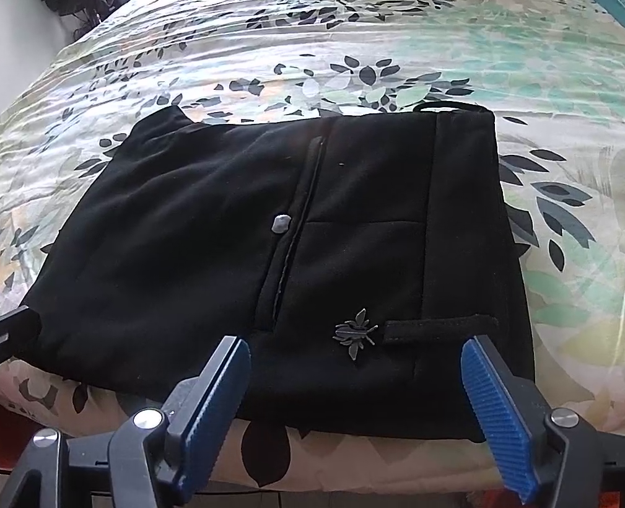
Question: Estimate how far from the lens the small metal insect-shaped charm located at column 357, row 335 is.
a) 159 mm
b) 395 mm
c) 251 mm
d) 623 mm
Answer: a

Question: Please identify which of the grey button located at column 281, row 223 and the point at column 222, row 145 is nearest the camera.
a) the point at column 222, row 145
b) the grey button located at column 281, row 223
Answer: b

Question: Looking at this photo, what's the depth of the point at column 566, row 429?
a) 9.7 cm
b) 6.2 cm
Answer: b

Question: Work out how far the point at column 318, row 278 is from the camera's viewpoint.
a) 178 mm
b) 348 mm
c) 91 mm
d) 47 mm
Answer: a

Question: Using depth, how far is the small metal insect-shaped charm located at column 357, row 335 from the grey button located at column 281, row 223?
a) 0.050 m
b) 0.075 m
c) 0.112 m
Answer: b

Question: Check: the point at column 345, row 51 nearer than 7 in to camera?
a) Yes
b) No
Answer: b

